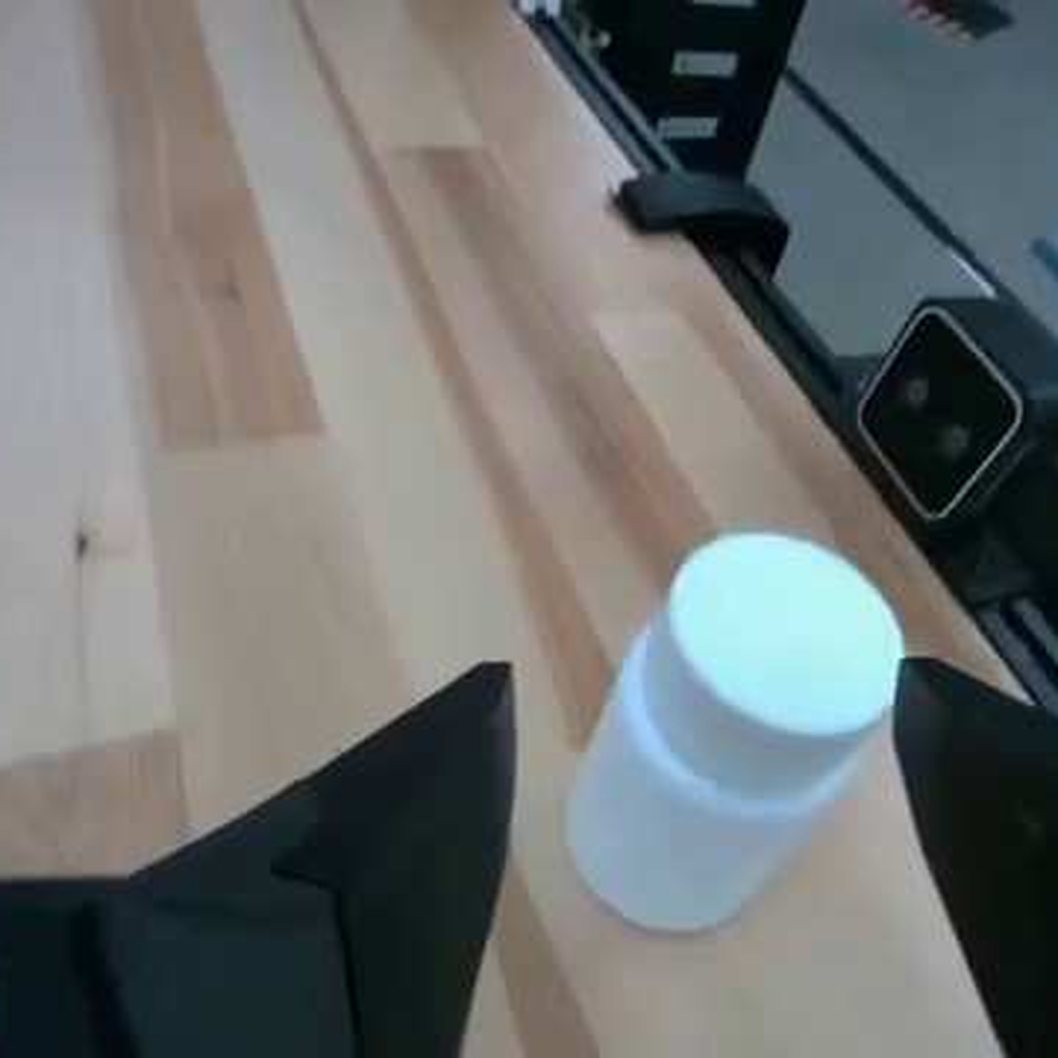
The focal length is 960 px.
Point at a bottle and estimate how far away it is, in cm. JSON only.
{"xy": [756, 677], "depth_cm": 12.9}
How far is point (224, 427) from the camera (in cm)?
23.2
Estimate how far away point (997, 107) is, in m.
2.884
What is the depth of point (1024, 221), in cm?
238.7
